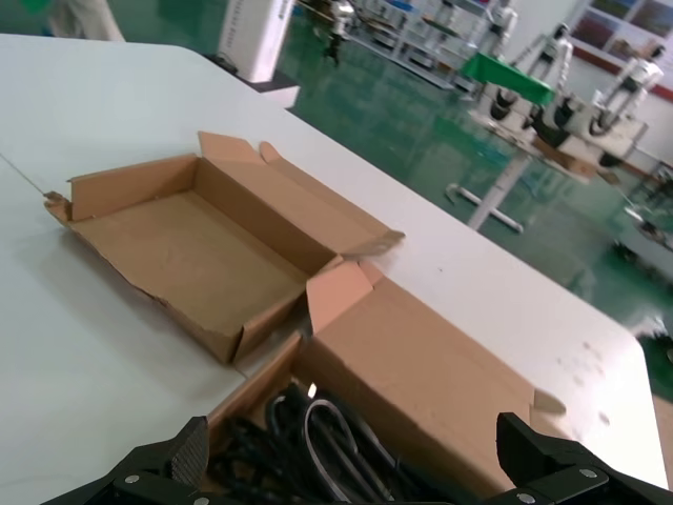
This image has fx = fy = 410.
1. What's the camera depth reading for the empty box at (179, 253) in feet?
1.5 feet
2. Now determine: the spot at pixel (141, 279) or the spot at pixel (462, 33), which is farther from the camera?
the spot at pixel (462, 33)
